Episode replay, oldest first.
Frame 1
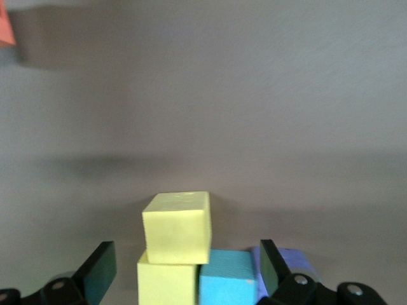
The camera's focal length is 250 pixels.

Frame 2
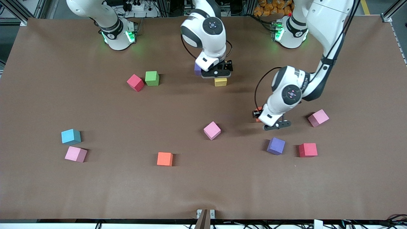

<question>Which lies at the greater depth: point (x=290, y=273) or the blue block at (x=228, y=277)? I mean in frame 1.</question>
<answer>That would be the blue block at (x=228, y=277).</answer>
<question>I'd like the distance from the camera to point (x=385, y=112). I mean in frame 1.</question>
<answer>Around 27.1 centimeters.</answer>
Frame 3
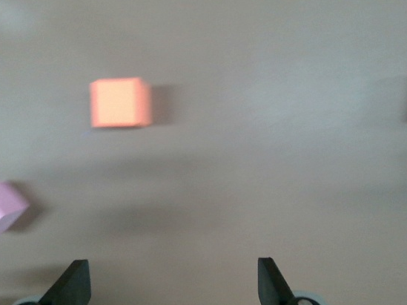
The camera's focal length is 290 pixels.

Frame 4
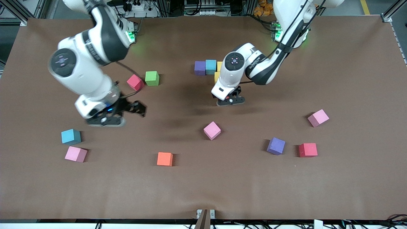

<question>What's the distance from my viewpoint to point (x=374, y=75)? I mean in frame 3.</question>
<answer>Close to 41.3 centimeters.</answer>
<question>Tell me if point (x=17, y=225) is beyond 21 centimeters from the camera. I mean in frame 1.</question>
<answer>yes</answer>
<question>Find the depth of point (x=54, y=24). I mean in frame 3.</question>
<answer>Maybe 43.6 centimeters.</answer>
